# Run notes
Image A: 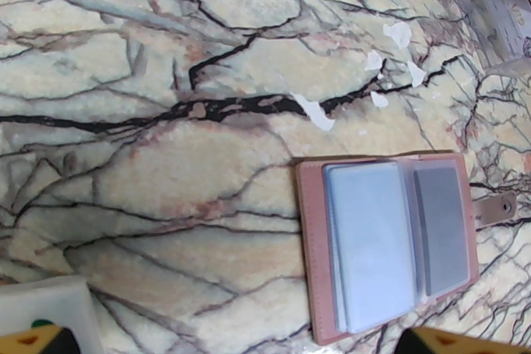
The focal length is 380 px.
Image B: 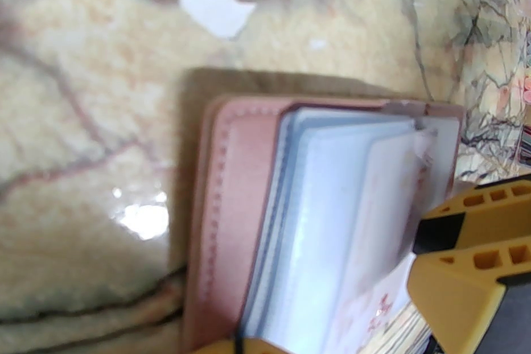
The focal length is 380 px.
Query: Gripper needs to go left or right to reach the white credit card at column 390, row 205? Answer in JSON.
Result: {"result": "right"}
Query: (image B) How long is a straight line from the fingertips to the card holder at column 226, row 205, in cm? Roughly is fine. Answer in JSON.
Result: {"result_cm": 4}
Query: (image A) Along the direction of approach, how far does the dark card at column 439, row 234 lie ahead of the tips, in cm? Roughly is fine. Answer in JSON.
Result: {"result_cm": 12}
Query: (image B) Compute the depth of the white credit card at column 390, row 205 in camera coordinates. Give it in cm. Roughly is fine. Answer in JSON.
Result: {"result_cm": 11}
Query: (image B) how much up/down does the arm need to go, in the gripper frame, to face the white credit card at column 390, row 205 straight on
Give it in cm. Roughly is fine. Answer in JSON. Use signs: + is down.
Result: {"down_cm": -2}
